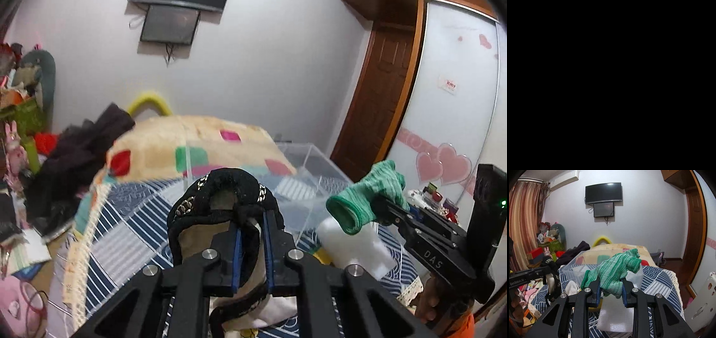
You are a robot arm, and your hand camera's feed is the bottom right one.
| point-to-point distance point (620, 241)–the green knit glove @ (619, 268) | 1.6 meters. |
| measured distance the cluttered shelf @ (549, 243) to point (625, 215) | 1.6 meters. |
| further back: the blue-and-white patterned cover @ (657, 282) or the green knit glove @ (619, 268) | The blue-and-white patterned cover. |
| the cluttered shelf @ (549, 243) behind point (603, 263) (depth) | 1.1 meters. |
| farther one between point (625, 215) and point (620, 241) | Point (620, 241). |
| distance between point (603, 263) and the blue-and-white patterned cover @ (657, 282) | 0.2 meters. |
